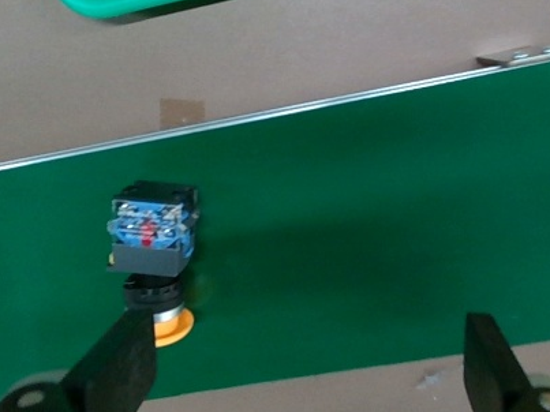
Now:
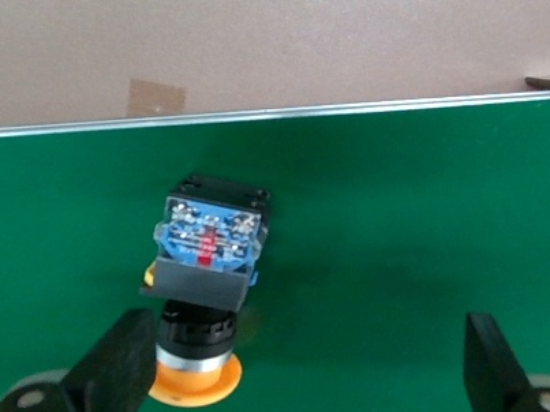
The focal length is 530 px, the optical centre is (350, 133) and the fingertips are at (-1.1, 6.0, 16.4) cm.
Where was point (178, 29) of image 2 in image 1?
[191, 55]
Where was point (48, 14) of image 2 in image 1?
[90, 56]
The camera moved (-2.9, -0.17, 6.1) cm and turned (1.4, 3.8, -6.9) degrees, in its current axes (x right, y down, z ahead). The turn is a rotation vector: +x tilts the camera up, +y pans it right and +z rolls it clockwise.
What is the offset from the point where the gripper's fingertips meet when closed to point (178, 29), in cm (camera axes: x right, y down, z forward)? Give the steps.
Same point in image 1: (191, 55)
Lens distortion: small
With the camera's turn undone = (191, 55) rotated by (-1.4, -3.8, 6.9) degrees = (163, 46)
Parallax in y = 46 - 29 = 17 px
Pixels from centre = 46 - 133 = -87 px
Depth = (focal length × move down - pixels from centre × move ahead) / parallax = (530 × (-0.17) - (-87) × 6.1) / 17 = (-90.1 - (-530.7)) / 17 = 440.6 / 17 = 25.9 cm
Right of the camera = (x - centre x) × depth / focal length = (178 - 350) × 25.9 / 530 = -8.4 cm
Down from the camera = (y - centre y) × depth / focal length = (29 - 133) × 25.9 / 530 = -5.1 cm
Offset = (right, down, depth) - fingertips = (-8.4, -5.1, 25.9) - (-1.1, 6.0, 16.4) = (-7.3, -11.1, 9.5) cm
Between the fingers? no
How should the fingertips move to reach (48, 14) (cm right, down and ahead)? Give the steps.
Same point in image 1: (90, 56)
Lens distortion: small
With the camera's turn undone = (90, 56) rotated by (-1.4, -3.8, 6.9) degrees = (57, 33)
Parallax in y = 33 - 14 = 19 px
Pixels from centre = 33 - 133 = -100 px
Depth = (focal length × move down - pixels from centre × move ahead) / parallax = (530 × (-0.17) - (-100) × 6.1) / 19 = (-90.1 - (-610)) / 19 = 519.9 / 19 = 27.4 cm
Right of the camera ≈ -15.8 cm
Down from the camera ≈ -6.2 cm
Offset = (right, down, depth) - fingertips = (-15.8, -6.2, 27.4) - (-1.1, 6.0, 16.4) = (-14.7, -12.2, 11.0) cm
Between the fingers? no
